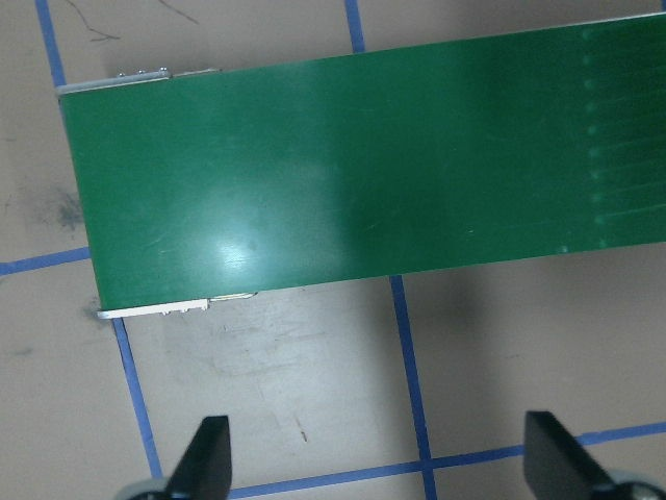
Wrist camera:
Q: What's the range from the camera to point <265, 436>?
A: 43.2 cm
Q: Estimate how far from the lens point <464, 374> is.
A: 42.0 cm
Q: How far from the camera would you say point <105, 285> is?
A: 34.2 cm
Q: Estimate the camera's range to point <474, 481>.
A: 43.3 cm
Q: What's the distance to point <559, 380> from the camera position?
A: 41.8 cm
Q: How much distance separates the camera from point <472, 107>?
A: 32.7 cm
